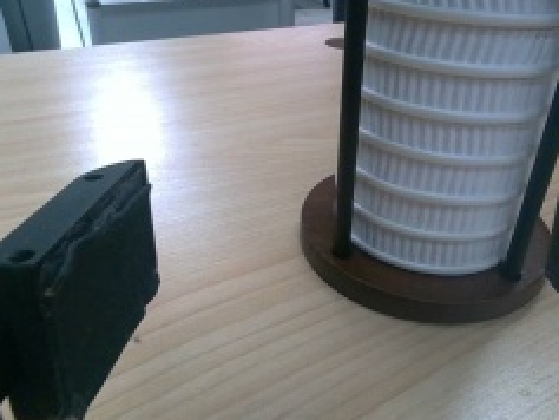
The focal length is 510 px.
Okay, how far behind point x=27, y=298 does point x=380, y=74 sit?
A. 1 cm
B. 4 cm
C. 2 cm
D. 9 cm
D.
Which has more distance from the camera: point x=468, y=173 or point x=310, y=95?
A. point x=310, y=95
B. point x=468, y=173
A.
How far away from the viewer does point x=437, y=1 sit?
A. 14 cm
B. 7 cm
A.
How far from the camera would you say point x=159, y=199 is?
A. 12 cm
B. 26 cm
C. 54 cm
B.
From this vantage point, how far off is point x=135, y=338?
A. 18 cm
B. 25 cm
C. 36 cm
A.
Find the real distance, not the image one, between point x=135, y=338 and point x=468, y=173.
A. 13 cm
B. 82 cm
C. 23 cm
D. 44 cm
A.
